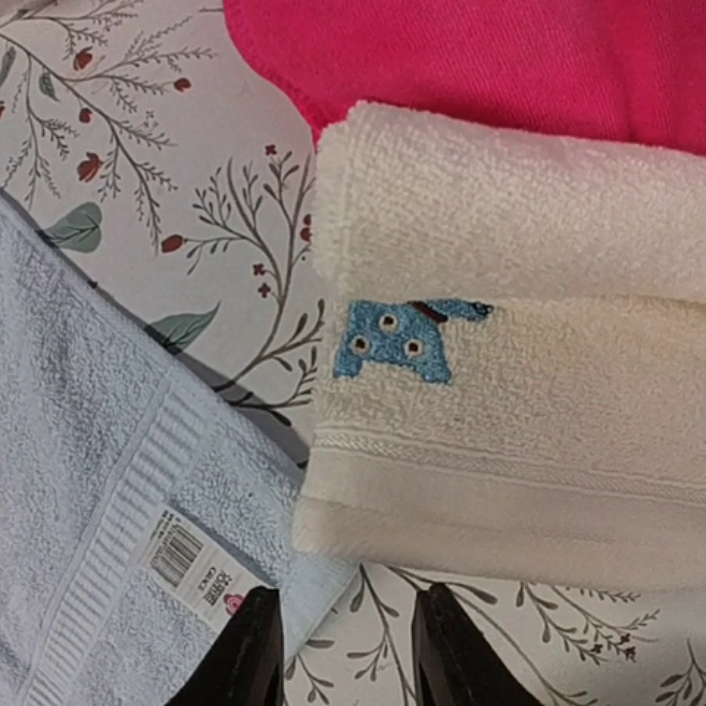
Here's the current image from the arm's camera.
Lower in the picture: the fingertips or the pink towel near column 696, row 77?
the fingertips
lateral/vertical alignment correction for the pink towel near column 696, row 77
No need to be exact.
right 9 cm, then up 11 cm
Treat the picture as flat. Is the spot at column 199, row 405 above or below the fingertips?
above
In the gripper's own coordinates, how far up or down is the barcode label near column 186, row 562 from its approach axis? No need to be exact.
down 4 cm
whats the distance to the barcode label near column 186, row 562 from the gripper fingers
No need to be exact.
8 cm
